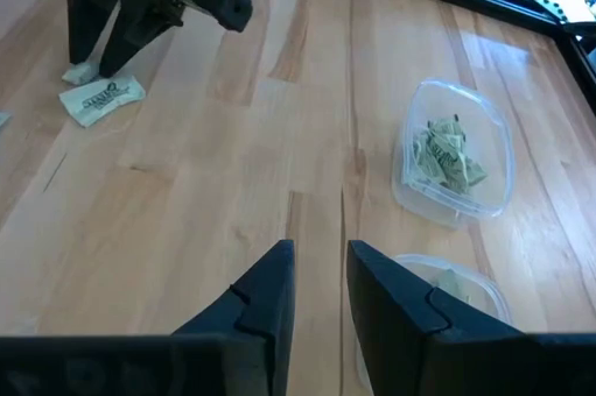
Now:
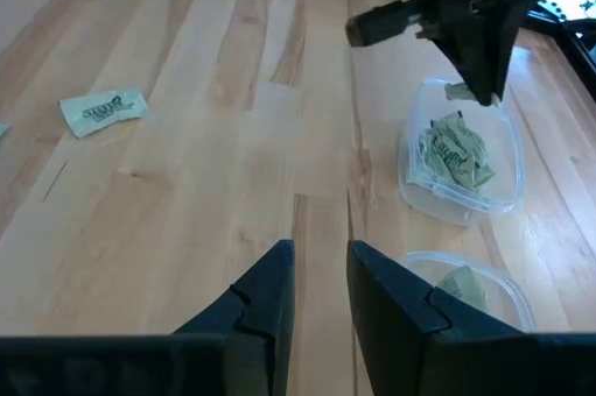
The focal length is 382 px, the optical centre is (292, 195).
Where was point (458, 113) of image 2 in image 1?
[455, 117]
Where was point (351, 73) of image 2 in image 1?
[350, 71]
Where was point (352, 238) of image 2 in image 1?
[345, 236]
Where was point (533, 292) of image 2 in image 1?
[516, 294]
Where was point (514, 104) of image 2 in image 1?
[510, 106]
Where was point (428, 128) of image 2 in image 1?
[424, 129]
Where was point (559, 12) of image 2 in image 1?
[560, 13]
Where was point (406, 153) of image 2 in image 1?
[400, 154]
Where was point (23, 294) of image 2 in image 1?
[24, 283]
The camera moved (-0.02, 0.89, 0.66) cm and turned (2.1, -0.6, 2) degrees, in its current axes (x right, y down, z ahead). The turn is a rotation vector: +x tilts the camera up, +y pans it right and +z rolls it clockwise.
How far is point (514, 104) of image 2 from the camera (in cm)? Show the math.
In image 1: (510, 106)
Lens distortion: small
With the camera's turn undone = (510, 106) rotated by (-2.1, 0.6, -2) degrees = (511, 113)
Disparity in y = 113 − 104 = 9 px, too small to triangulate
Estimated depth ≈ 45.1 cm
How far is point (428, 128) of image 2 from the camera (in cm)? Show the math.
In image 1: (424, 129)
Lens distortion: small
With the camera's turn undone = (424, 129) rotated by (-2.1, 0.6, -2) degrees = (426, 139)
Disparity in y = 139 − 128 = 11 px
Pixels from centre = 139 − 195 = -56 px
Depth = (focal length × move down − pixels from centre × move ahead) / disparity = (382 × 0.89 − (-56) × 0.66) / 11 = (339.98 − (-36.96)) / 11 = 376.94 / 11 = 34.3 cm
